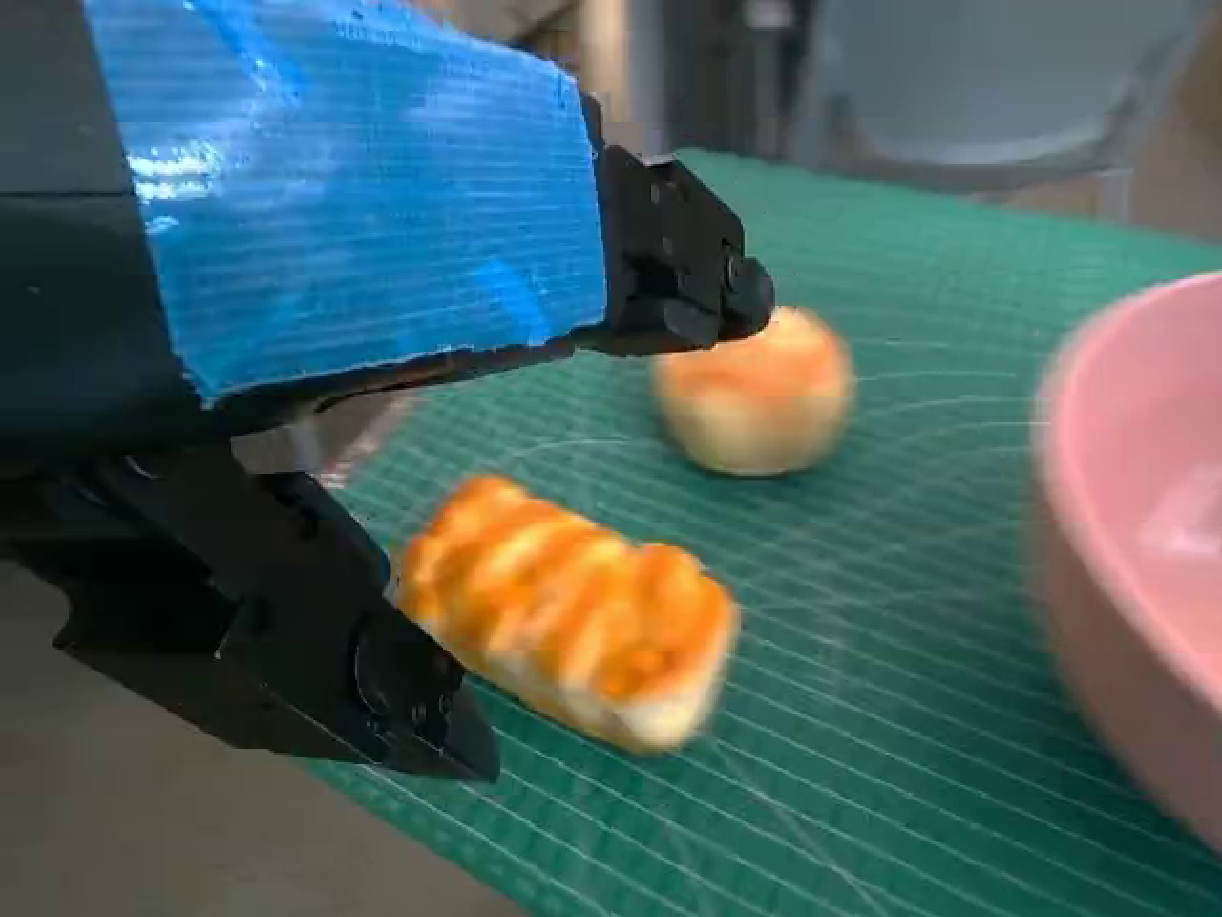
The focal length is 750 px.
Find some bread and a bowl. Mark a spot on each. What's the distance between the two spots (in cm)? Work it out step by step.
Bread: pixel (608, 631), depth ≈ 21.5 cm
Bowl: pixel (1127, 545), depth ≈ 25.1 cm
Gap across the image ≈ 17.7 cm
Depth gap = 25.1 - 21.5 = 3.6 cm
Distance = sqrt(gap across the image^2 + depth gap^2) = sqrt(17.7^2 + 3.6^2) = 18.1 cm
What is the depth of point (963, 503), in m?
0.29
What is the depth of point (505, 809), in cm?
22.1
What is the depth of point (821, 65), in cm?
88.7
